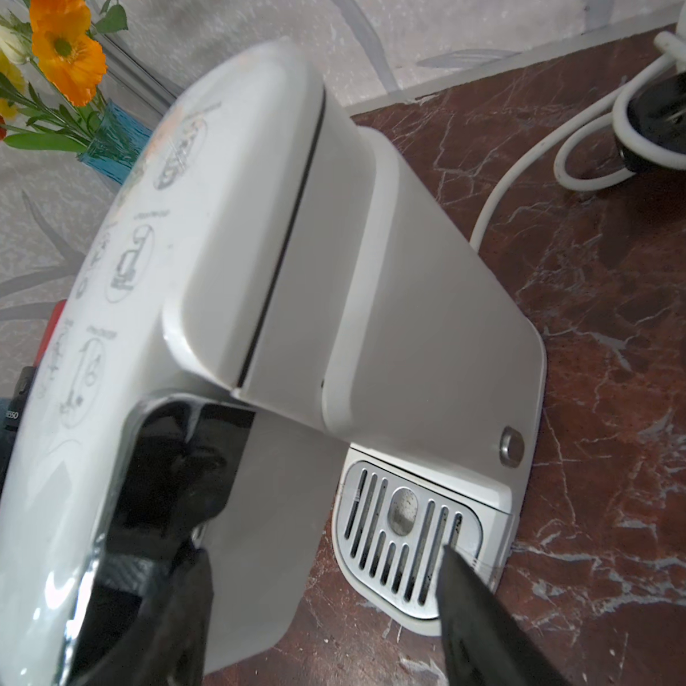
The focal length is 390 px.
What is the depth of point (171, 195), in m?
0.105
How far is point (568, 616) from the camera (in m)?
0.207
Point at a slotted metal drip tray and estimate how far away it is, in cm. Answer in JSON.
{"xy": [399, 522], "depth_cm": 25.8}
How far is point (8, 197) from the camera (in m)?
0.554
